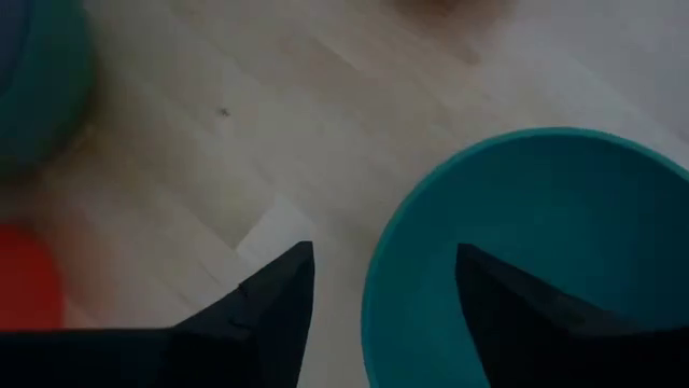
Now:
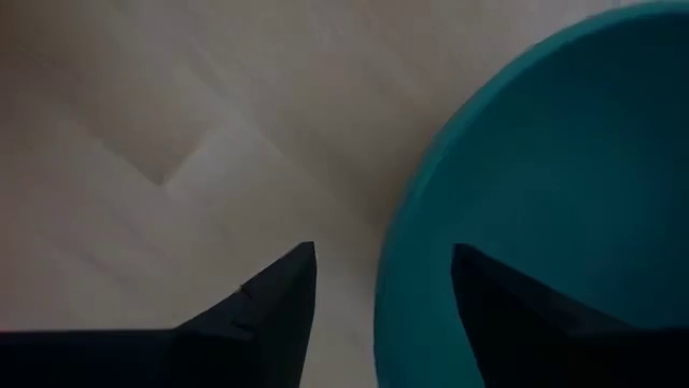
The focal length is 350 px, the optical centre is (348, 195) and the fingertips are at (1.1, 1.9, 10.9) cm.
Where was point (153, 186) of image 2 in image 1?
[229, 249]
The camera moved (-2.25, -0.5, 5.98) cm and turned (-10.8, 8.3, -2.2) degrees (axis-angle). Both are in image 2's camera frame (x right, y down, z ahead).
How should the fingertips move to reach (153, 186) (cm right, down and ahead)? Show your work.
In image 1: (229, 249)
Lens distortion: small, but there's too little parallax to triangulate reliably
Depth by eye ≈ 13.7 cm
Right of the camera = (x − centre x) × depth ÷ focal length = (153 − 348) × 13.7 ÷ 350 = -7.6 cm
Down from the camera = (y − centre y) × depth ÷ focal length = (186 − 195) × 13.7 ÷ 350 = -0.4 cm
Offset = (right, down, depth) − fingertips = (-7.6, -0.4, 13.7) − (1.1, 1.9, 10.9) = (-8.7, -2.3, 2.8) cm
Between the fingers? no
